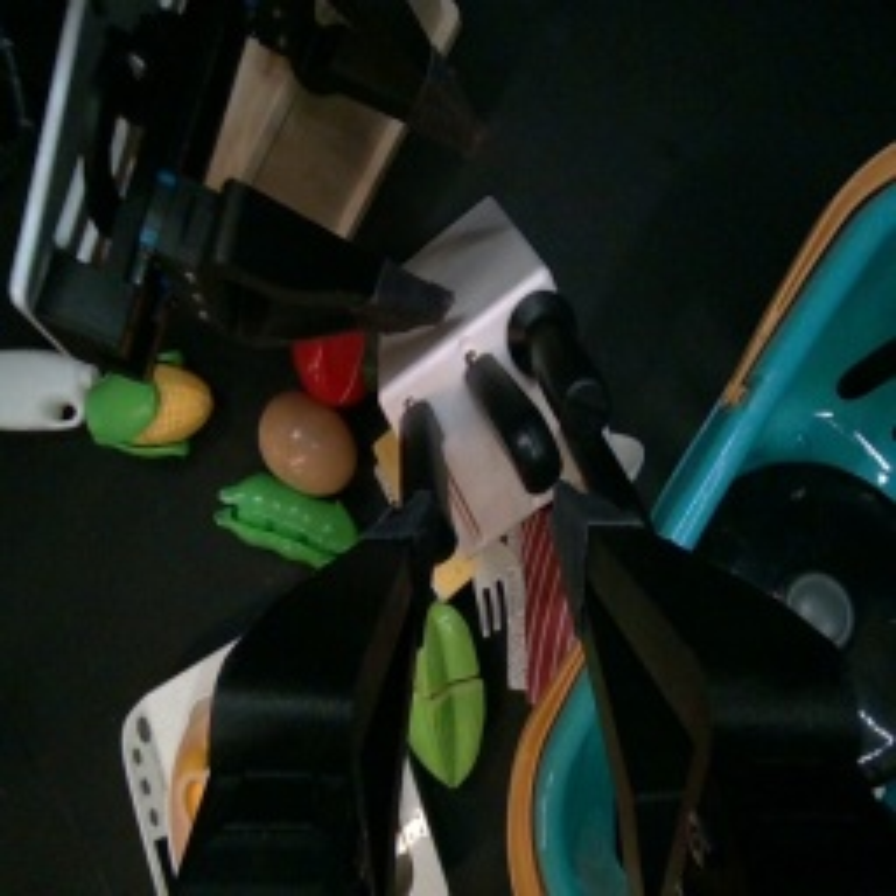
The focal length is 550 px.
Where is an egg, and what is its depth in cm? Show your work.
Location: (306, 442)
Opposite edges: (262, 420), (350, 470)
Span in pixels = sqrt((350 - 262)^2 + (470 - 420)^2) = 101 px
Real span ≈ 5.2 cm
Depth = focal length * real span / span in pixels = 550 * 5.2 / 101 = 28.3 cm
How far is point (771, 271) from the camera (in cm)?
27.4
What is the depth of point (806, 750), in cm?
7.0
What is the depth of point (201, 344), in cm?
34.8
